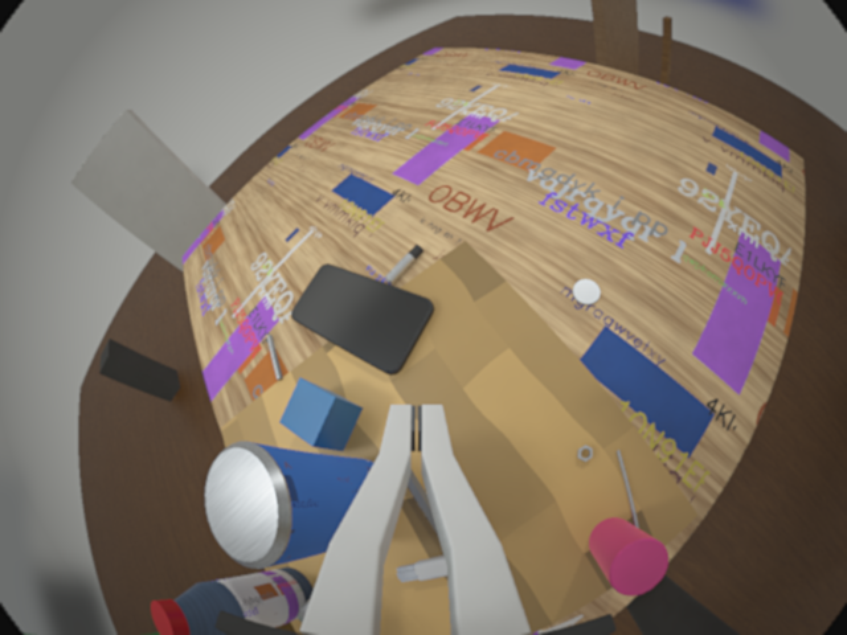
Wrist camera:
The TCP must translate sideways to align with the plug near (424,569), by 3 mm right.
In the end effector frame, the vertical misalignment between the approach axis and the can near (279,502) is 27 mm down.
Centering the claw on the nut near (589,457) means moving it 112 mm right and 64 mm down.
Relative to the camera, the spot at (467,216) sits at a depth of 305 mm.
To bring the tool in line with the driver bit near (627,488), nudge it right.
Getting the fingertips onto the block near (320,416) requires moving 71 mm left, 62 mm down and 66 mm forward.
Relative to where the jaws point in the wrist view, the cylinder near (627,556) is 49 mm down.
